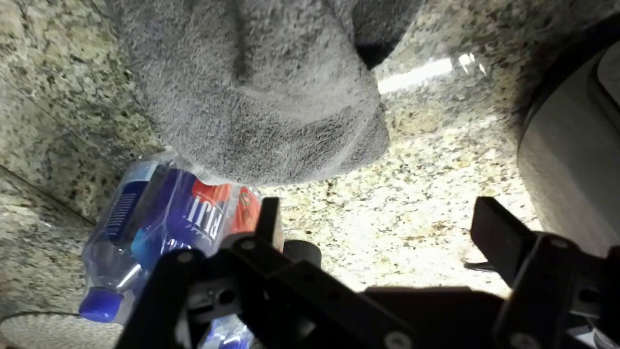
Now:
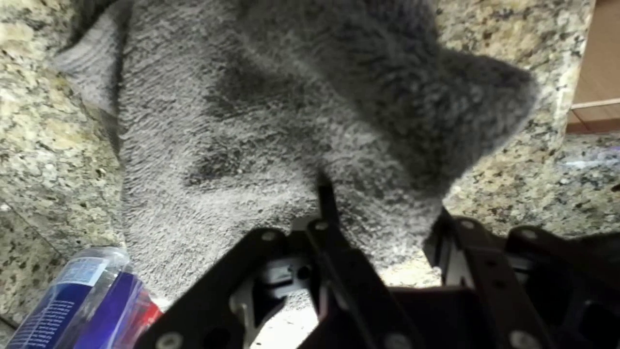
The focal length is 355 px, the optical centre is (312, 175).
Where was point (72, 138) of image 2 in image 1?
[96, 44]
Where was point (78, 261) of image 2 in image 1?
[134, 167]
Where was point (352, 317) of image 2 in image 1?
on the gripper
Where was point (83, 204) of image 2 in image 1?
[124, 113]
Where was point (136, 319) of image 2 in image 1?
[185, 192]
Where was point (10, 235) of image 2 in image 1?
[76, 154]
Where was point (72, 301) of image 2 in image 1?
[135, 192]
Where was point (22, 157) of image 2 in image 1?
[64, 76]
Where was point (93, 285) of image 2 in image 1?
[148, 180]
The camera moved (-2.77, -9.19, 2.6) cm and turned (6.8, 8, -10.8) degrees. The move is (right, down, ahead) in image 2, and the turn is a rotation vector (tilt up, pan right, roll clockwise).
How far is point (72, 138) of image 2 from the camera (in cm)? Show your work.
Match in image 1: (96, 44)
Lens distortion: small
Without the rotation = (96, 44) rotated by (-6.8, -8, 10.8) degrees = (61, 36)
Disparity in y = 36 - 138 = -102 px
Pixels from centre = 36 - 175 = -139 px
Depth = (focal length · move down - pixels from centre · move ahead) / disparity = (355 · (-9.19) - (-139) · 2.6) / (-102) = (-3262.45 - (-361.4)) / (-102) = -2901.05 / (-102) = 28.4 cm
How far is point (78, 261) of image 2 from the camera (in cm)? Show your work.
Match in image 1: (134, 167)
Lens distortion: small
Without the rotation = (134, 167) rotated by (-6.8, -8, 10.8) degrees = (69, 169)
Disparity in y = 169 - 261 = -92 px
Pixels from centre = 169 - 175 = -6 px
Depth = (focal length · move down - pixels from centre · move ahead) / disparity = (355 · (-9.19) - (-6) · 2.6) / (-92) = (-3262.45 - (-15.6)) / (-92) = -3246.85 / (-92) = 35.3 cm
